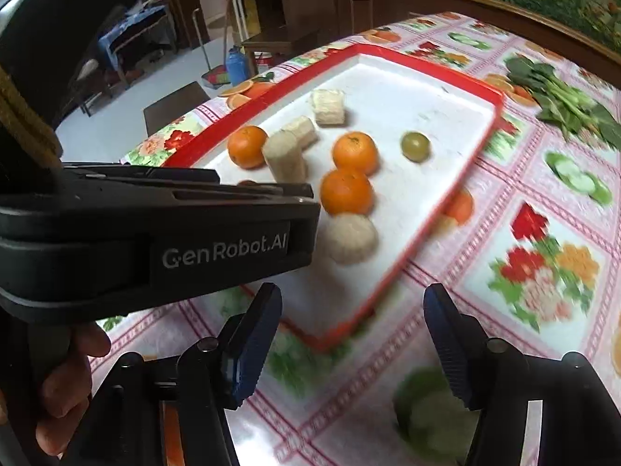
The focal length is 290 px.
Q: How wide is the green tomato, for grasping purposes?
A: It measures about 2.4 cm.
